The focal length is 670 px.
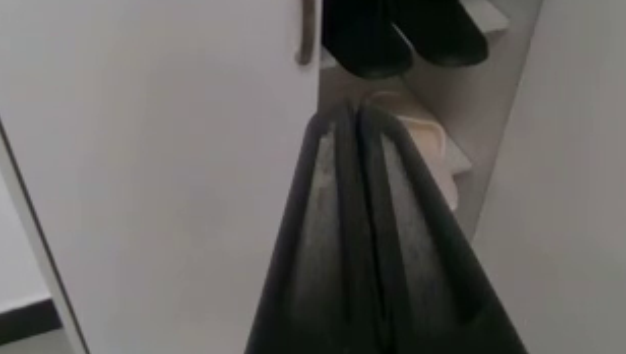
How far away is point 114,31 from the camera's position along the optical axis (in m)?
0.453

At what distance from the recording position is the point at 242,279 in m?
0.715

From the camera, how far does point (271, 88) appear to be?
54.9cm

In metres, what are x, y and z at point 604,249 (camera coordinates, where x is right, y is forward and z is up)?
(0.307, 0.712, -0.075)

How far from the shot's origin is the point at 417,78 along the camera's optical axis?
921 millimetres

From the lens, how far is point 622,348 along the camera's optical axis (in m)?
0.751

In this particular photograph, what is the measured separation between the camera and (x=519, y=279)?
861mm

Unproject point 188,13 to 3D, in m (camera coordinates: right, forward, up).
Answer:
(-0.089, 0.469, 0.116)

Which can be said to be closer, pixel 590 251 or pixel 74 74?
pixel 74 74

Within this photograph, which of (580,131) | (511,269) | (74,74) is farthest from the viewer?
(511,269)

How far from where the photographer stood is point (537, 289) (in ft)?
2.743

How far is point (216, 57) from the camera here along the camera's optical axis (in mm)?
506

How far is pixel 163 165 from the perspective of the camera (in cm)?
55.6

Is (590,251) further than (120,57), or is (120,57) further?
(590,251)

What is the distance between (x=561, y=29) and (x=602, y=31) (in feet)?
0.151

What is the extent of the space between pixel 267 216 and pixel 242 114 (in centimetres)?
13.7

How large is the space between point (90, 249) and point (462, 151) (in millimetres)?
497

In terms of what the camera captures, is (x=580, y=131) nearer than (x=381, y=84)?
Yes

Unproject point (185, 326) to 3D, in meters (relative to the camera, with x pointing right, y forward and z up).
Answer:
(-0.137, 0.726, -0.160)

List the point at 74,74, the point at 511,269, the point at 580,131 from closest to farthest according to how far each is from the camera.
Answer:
the point at 74,74 → the point at 580,131 → the point at 511,269

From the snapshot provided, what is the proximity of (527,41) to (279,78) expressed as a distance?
30.7 cm

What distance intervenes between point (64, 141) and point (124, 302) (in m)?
0.216

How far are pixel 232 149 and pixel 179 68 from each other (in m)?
0.103
